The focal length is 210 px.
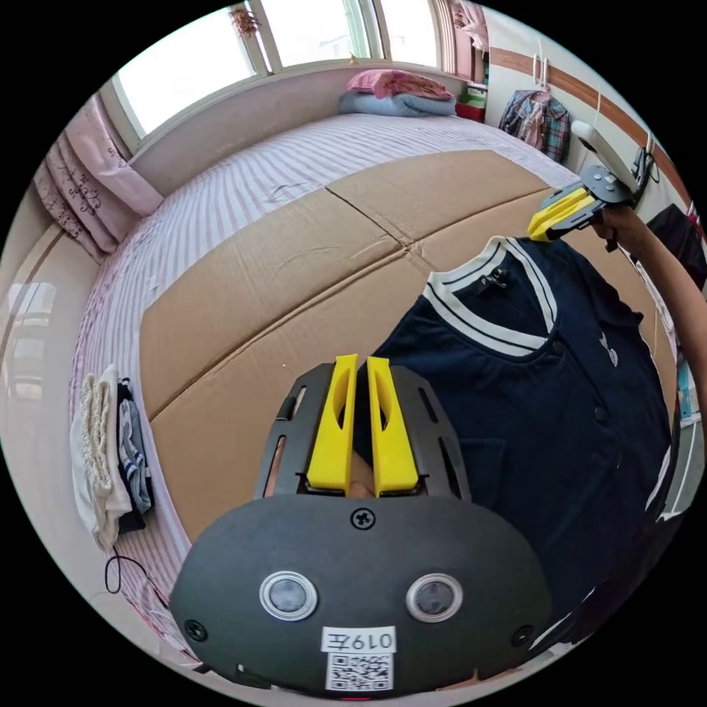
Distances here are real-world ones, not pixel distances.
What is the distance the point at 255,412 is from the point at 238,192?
701 mm

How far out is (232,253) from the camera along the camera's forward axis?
1.111ft

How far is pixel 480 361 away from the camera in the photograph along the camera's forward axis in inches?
8.57

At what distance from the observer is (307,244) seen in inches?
12.54

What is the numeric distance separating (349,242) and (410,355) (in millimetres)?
213

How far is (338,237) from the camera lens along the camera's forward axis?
12.42 inches

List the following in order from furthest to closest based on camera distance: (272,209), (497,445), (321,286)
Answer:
1. (272,209)
2. (321,286)
3. (497,445)

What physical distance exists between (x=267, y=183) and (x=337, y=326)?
0.591 metres

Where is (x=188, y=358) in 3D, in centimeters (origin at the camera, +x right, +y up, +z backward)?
(-27.9, 0.0, -27.4)

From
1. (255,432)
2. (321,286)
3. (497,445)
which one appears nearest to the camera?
(497,445)

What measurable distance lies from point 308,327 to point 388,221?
0.241 meters

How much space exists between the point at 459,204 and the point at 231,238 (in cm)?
48.4

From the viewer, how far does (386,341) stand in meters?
0.243

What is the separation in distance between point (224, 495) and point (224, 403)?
4.89 inches

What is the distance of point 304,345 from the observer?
0.846ft

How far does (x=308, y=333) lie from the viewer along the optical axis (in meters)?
0.263

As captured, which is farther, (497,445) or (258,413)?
(258,413)

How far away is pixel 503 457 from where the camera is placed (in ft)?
0.583

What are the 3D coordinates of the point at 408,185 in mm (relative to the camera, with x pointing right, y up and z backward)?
(111, 379, -354)

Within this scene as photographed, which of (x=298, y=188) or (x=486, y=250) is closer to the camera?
(x=486, y=250)

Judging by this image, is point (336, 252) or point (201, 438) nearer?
point (201, 438)

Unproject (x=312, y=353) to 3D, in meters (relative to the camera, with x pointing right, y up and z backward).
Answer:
(-0.056, 0.006, -0.253)

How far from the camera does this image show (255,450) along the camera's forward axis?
0.722 feet
